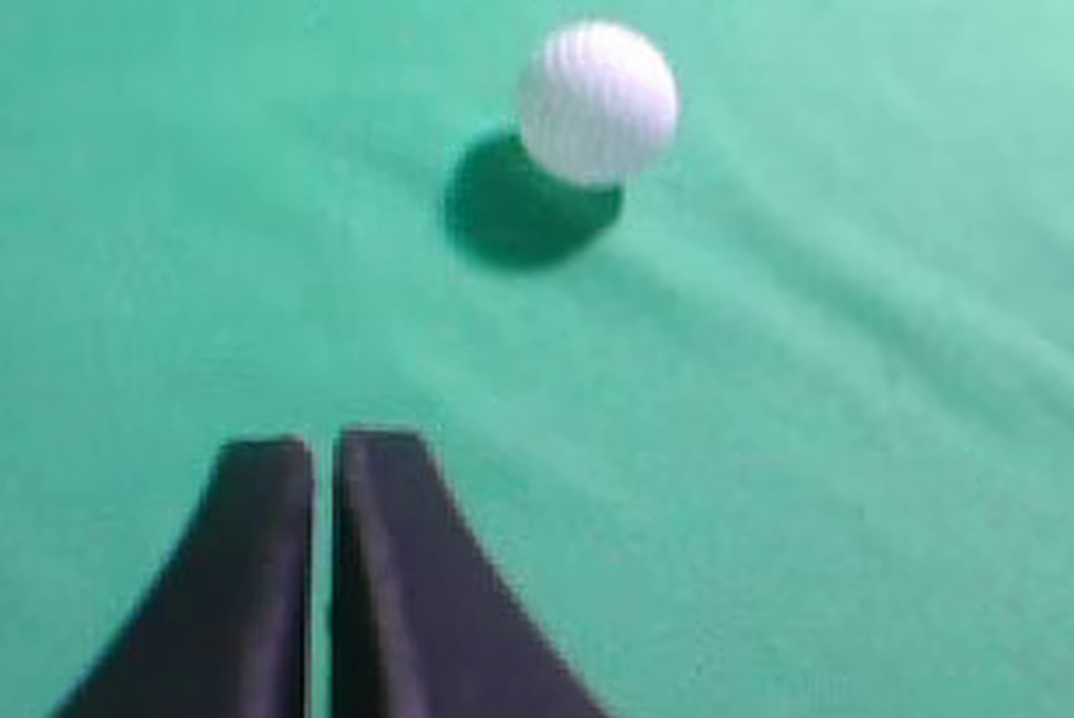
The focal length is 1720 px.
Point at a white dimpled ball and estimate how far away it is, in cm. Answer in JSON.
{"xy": [596, 103], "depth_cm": 40.6}
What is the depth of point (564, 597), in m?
0.350
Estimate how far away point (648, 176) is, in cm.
43.8
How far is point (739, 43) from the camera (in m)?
0.479
